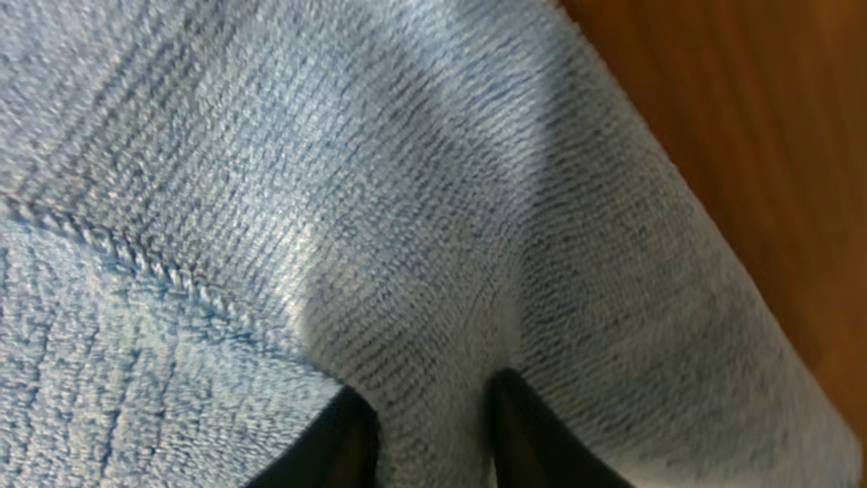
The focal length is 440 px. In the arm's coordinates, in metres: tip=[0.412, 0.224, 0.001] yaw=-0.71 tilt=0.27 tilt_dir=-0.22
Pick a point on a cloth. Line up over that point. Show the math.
Cloth: pixel (344, 191)
Going straight down, the gripper lands at: (428, 403)
Gap right in the image ≈ -0.016 m
Gap up in the image ≈ 0.046 m
Image right, in the arm's axes = (cos(yaw), sin(yaw)) = (cos(-0.71), sin(-0.71)) = (0.758, -0.652)
Image up, in the arm's axes = (-sin(yaw), cos(yaw)) = (0.652, 0.758)
Move = gap right × image right + gap up × image up = -0.016 × (0.758, -0.652) + 0.046 × (0.652, 0.758) = (0.018, 0.045) m
Goal = tip + move = (0.412, 0.224) + (0.018, 0.045) = (0.430, 0.269) m
Distance to move = √(0.018² + 0.045²) = 0.048 m
Lined up before the move (within 0.02 m)? 0.048 ≥ 0.02, so no
